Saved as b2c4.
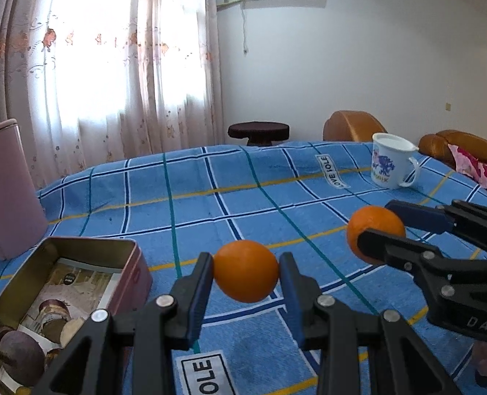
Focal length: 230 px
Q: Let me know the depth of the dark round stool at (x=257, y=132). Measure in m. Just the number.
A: 2.02
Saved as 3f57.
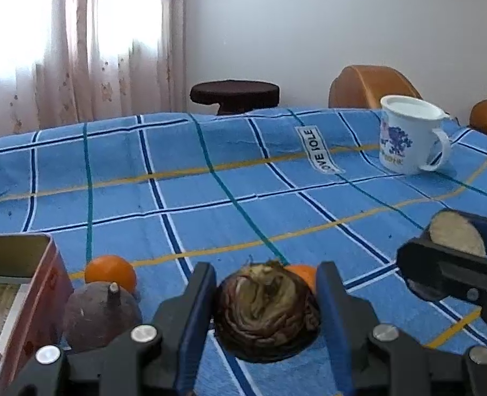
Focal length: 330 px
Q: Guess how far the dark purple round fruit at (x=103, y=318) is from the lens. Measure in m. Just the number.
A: 0.16
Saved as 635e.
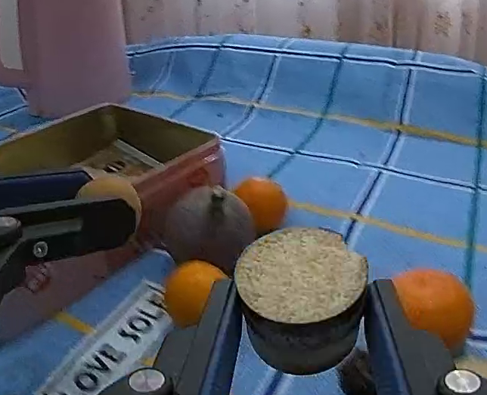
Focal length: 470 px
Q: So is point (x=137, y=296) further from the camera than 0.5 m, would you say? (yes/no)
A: no
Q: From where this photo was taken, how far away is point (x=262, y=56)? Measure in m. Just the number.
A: 0.52
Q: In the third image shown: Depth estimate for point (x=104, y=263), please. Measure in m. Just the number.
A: 0.26
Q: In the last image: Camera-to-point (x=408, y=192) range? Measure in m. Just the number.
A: 0.33
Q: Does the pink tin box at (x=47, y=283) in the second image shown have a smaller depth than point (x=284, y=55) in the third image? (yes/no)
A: yes
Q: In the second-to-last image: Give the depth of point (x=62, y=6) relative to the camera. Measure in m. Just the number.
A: 1.04
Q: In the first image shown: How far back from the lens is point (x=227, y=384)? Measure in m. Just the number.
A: 0.11
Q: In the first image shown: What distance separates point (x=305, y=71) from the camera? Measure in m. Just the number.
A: 2.10
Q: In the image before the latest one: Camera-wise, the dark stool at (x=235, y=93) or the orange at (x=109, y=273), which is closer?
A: orange
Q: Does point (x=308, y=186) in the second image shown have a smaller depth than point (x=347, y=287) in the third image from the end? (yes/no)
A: no
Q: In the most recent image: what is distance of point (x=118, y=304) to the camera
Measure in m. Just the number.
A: 0.24
